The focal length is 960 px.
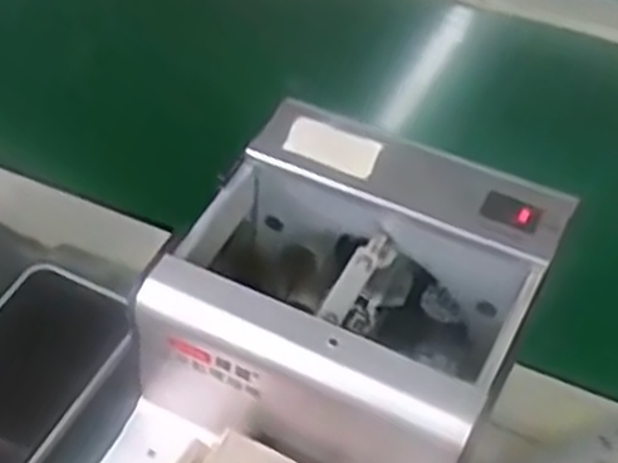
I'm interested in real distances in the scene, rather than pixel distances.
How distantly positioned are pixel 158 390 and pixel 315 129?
0.12 metres

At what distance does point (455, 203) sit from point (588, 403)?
163 millimetres

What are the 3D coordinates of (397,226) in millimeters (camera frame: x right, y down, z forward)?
(33, -1, 379)

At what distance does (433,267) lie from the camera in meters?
0.38

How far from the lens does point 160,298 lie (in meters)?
0.33

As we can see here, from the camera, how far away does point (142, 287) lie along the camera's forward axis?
32.8 cm

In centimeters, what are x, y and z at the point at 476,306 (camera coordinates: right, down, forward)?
(6.3, 3.0, 38.0)

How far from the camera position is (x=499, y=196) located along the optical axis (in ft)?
1.21

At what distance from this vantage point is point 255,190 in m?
0.40

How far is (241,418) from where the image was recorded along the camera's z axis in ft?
1.16

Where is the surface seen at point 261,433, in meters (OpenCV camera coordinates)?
(-0.018, 0.076, 0.358)

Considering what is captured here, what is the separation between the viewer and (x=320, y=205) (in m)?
0.39

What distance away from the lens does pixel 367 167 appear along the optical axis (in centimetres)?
37.4

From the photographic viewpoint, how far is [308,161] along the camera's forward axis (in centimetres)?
37.8
